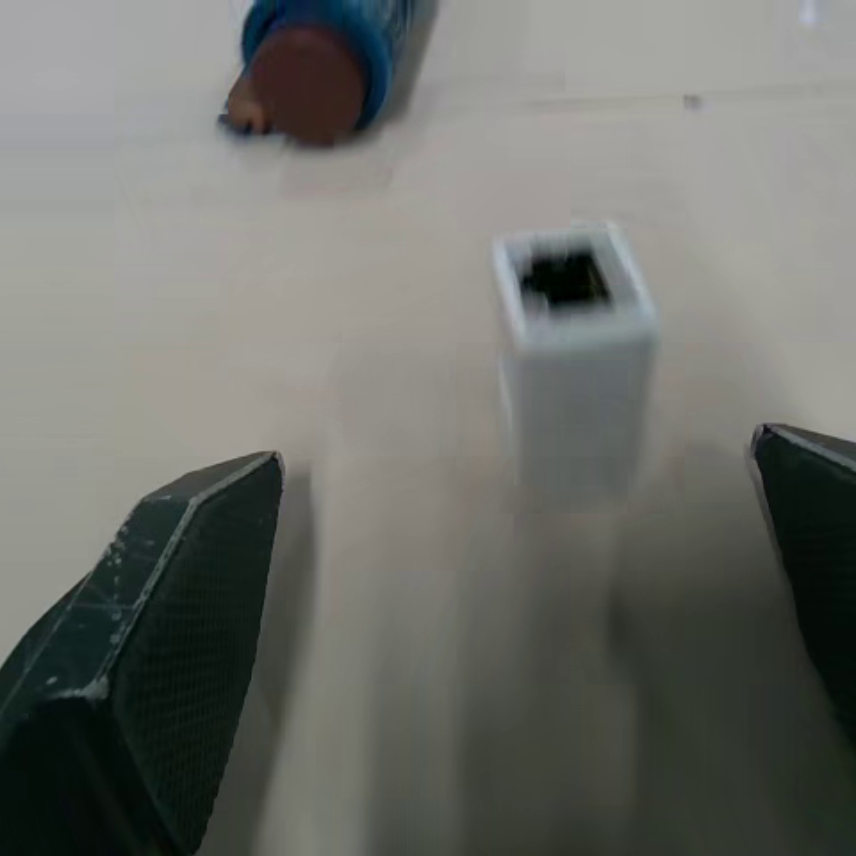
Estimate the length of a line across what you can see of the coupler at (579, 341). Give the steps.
True size ≈ 3.8 cm
Edges: (571, 227), (590, 497)
Apparent size = sqrt((590 - 571)^2 + (497 - 227)^2) = 271 px
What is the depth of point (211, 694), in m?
0.071
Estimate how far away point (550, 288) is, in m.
0.094
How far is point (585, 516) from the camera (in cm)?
10.1
